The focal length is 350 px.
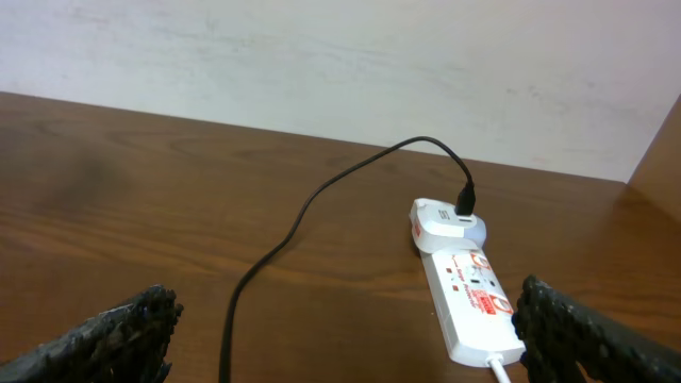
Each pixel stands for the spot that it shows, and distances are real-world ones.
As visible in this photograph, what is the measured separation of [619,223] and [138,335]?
2.051 feet

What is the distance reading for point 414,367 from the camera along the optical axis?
26.4cm

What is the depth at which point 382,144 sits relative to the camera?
0.623m

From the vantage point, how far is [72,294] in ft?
0.913

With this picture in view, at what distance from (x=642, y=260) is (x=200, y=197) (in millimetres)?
553

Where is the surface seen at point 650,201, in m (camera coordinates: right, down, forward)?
(0.532, 0.020, 0.581)

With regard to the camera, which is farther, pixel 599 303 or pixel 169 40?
pixel 169 40

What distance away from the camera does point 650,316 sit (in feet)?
1.132

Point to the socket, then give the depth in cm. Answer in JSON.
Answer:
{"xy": [467, 293], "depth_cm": 29.8}

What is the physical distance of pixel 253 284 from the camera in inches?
12.36

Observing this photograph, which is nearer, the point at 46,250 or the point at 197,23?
the point at 46,250

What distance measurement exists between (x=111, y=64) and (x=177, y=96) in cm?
11.2

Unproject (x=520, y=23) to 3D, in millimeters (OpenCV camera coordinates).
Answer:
(278, -252, 519)

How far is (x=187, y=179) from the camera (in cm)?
44.7

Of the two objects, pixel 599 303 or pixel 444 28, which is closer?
pixel 599 303

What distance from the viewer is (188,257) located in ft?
1.082

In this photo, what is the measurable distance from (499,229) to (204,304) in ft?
1.177

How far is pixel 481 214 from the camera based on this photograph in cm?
47.3
